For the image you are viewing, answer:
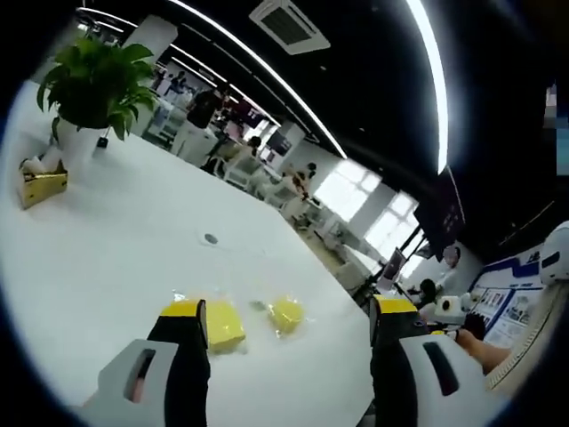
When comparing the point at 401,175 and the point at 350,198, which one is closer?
the point at 401,175

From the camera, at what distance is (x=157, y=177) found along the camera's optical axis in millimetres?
534

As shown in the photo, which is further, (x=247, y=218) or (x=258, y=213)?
(x=258, y=213)

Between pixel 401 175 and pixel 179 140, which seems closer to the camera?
pixel 179 140

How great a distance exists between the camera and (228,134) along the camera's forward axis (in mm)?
2956

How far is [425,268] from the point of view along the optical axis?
3490mm

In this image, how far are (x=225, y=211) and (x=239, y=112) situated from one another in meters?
2.934

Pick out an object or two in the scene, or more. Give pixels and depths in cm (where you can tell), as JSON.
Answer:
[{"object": "small round port", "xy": [211, 239], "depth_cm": 49.8}, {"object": "small gold box", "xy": [42, 185]}, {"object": "larger block", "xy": [227, 325], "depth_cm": 25.0}, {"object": "potted plant", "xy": [93, 84]}, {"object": "smaller block", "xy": [287, 312], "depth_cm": 38.9}]

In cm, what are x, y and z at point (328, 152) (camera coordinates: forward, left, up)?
(645.6, -145.5, 220.5)

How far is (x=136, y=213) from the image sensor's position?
33.4 cm

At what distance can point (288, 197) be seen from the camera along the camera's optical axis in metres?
3.321

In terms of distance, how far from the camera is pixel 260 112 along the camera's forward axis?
3150mm

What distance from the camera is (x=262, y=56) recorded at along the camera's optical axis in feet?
9.413

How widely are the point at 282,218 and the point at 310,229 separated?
378.8cm

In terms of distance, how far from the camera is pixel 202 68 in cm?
439.7

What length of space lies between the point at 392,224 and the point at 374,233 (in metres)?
0.563

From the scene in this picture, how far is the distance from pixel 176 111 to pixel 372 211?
518.6cm

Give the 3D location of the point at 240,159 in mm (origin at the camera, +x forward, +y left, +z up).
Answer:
(2588, 689, 780)
